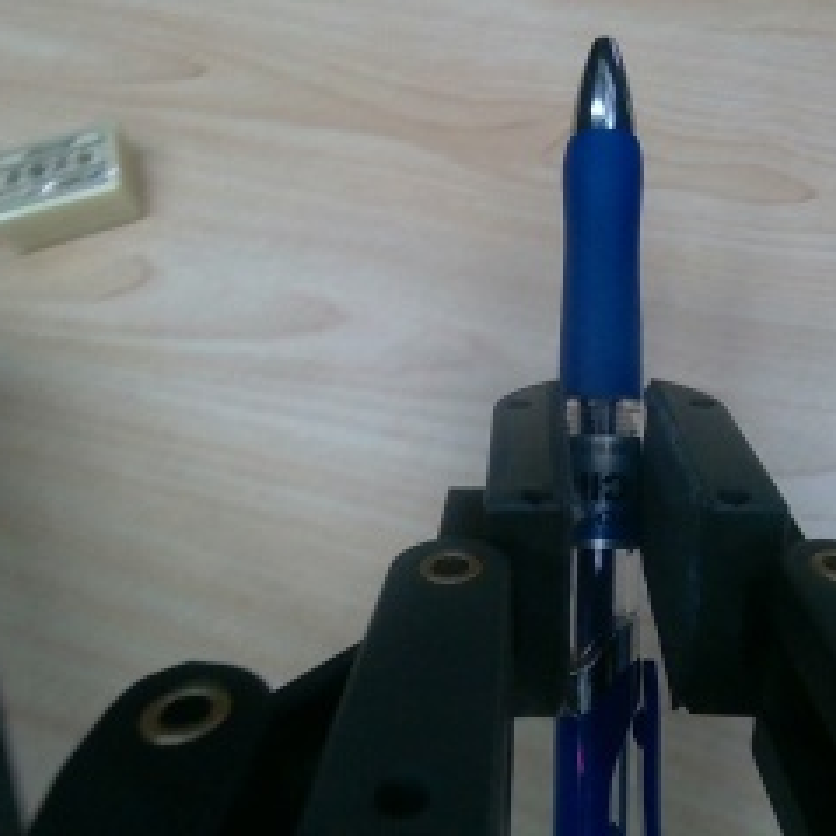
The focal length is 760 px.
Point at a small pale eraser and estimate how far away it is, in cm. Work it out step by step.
Location: (61, 197)
Endpoints: (47, 142), (72, 237)
Size in pixels = sqrt((72 - 47)^2 + (237 - 142)^2) = 98 px
Real size: about 2.3 cm
Distance from the camera = focal length * real size / size in pixels = 760 * 2.3 / 98 = 17.8 cm
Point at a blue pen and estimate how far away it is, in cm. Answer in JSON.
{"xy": [592, 334], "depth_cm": 10.4}
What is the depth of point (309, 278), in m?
0.18
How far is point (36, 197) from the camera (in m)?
0.18
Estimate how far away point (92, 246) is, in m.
0.18
